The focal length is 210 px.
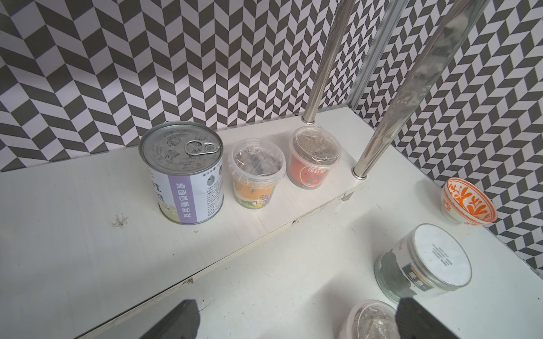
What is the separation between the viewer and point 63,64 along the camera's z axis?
0.962ft

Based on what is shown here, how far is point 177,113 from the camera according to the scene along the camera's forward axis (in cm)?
41.3

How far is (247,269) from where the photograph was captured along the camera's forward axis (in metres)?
0.290

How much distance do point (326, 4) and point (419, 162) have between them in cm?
48.0

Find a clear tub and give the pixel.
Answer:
(257, 176)

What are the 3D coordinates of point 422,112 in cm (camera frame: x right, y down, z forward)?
(43.3, -15.4, 57.7)

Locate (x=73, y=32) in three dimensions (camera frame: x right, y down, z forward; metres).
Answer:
(-0.233, -0.151, 0.282)

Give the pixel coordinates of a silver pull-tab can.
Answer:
[182, 173]

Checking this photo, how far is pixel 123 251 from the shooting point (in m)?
0.217

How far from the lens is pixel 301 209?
29.7 cm

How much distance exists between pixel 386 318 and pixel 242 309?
0.174m

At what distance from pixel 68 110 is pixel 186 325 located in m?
0.374

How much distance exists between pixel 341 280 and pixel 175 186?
266 millimetres

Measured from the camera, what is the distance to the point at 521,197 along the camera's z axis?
0.439 meters

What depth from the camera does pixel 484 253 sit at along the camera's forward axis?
0.398 m

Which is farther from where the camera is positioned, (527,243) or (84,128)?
(527,243)

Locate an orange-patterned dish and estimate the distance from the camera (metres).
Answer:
[467, 200], 0.448 metres

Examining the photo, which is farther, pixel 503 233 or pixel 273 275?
pixel 503 233

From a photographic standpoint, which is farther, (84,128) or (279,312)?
(84,128)

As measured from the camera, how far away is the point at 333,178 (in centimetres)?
35.4

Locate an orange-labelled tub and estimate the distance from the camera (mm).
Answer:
(313, 160), 288 mm
